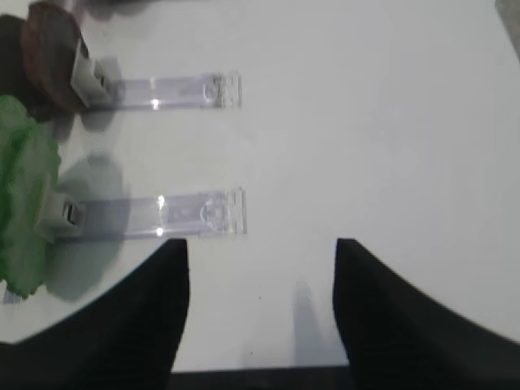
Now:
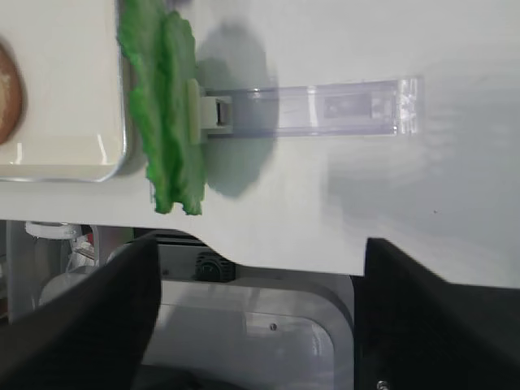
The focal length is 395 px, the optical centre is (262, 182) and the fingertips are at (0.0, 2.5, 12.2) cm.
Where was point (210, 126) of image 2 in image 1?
[57, 219]
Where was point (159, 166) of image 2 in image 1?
out of view
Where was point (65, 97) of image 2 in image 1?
out of view
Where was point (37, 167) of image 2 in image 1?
out of view
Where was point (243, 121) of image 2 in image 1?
[94, 226]
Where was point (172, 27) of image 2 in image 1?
[35, 134]
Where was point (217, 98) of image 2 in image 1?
[69, 198]
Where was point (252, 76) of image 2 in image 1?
[108, 193]
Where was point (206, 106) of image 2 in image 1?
[55, 199]
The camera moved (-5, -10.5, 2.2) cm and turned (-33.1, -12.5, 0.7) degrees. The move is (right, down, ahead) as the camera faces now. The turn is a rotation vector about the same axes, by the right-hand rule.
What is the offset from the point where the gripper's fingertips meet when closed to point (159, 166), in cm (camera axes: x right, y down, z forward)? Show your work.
In image 1: out of view, so can't triangulate
Depth ≈ 18.6 cm
Right of the camera = (x − centre x) × depth ÷ focal length = (159 − 262) × 18.6 ÷ 395 = -4.9 cm
Down from the camera = (y − centre y) × depth ÷ focal length = (166 − 182) × 18.6 ÷ 395 = -0.8 cm
Offset = (right, down, depth) − fingertips = (-4.9, -0.8, 18.6) − (0.0, 2.5, 12.2) = (-4.9, -3.3, 6.4) cm
Is that point where the fingertips would close? no
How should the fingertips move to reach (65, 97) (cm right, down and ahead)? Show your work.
In image 1: out of view, so can't triangulate
Depth ≈ 31.2 cm
Right of the camera ≈ -15.4 cm
Down from the camera ≈ -6.7 cm
Offset = (right, down, depth) − fingertips = (-15.4, -6.7, 31.2) − (0.0, 2.5, 12.2) = (-15.4, -9.2, 19.0) cm
Is that point where the fingertips would close? no
